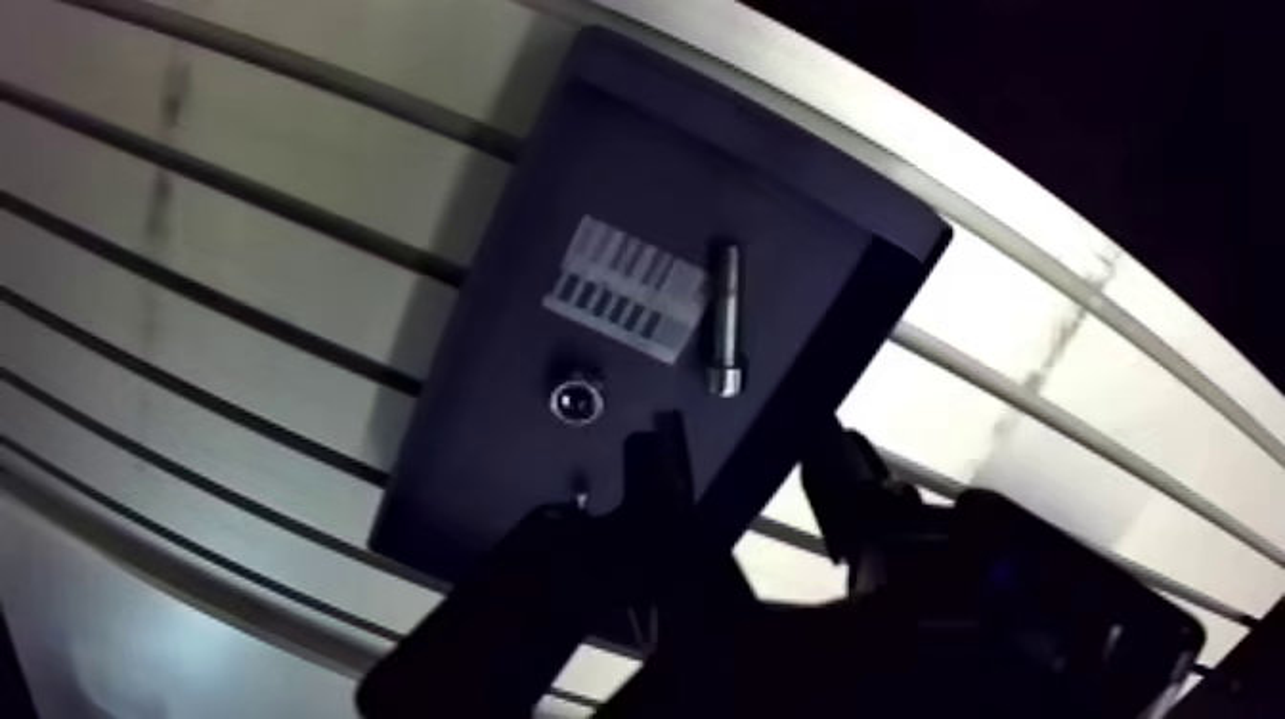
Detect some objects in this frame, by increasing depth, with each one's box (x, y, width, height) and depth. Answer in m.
1. silver metal bolt: [708, 243, 36, 155], 0.239 m
2. silver metal nut: [549, 377, 55, 49], 0.257 m
3. black plastic tray: [371, 29, 579, 552], 0.267 m

